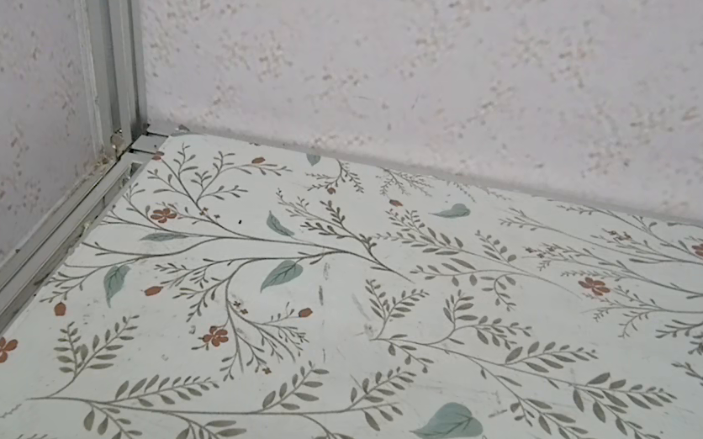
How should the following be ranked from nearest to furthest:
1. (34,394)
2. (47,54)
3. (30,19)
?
(34,394) < (30,19) < (47,54)

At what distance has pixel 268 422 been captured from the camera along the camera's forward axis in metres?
0.246

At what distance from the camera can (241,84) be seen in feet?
1.547

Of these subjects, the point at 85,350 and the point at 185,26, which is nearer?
the point at 85,350

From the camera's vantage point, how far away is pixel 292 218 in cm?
37.3

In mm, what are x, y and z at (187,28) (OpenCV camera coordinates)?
(-134, -143, 453)

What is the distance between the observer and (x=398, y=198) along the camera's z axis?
40.9 centimetres

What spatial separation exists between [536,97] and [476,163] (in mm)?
60

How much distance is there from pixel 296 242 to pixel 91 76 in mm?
235

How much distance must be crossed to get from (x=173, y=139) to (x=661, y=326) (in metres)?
0.339

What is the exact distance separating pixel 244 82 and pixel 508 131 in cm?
20.8

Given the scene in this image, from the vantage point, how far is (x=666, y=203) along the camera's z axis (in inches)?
18.83

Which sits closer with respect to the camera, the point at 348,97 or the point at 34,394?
the point at 34,394

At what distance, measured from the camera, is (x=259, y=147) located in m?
0.442

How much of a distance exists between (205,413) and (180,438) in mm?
17

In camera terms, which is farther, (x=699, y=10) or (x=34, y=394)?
(x=699, y=10)

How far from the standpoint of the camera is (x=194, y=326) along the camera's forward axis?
283mm

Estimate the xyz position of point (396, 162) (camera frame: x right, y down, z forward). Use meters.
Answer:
(0.031, -0.041, 0.484)

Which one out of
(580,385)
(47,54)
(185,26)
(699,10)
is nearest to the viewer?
(580,385)

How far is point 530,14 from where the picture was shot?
16.69 inches

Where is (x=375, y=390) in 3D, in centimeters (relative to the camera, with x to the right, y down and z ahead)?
(0.9, 7.7, 27.1)

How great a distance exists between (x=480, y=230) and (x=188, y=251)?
189 mm

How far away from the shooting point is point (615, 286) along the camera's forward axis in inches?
14.41
